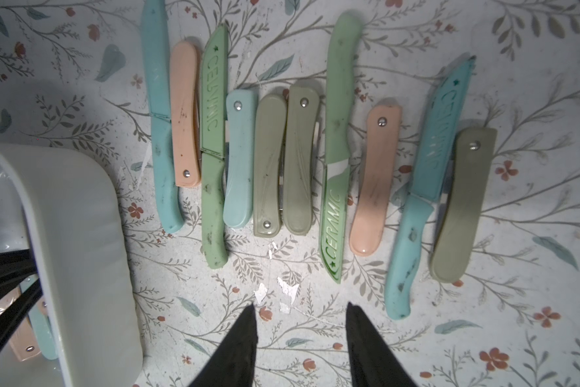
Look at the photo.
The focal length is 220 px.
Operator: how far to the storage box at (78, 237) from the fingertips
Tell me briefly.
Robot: roughly 18 centimetres
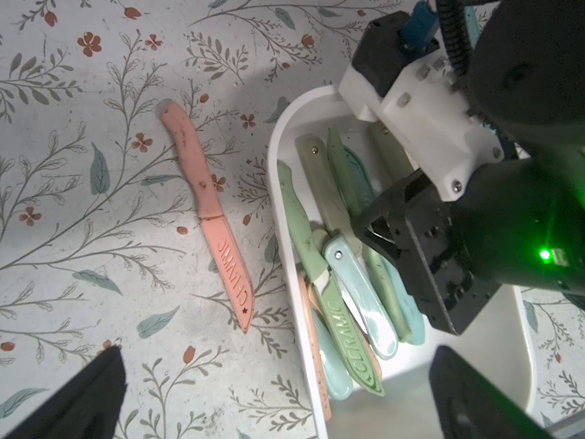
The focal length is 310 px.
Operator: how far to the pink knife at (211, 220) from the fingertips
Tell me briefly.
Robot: roughly 15 centimetres
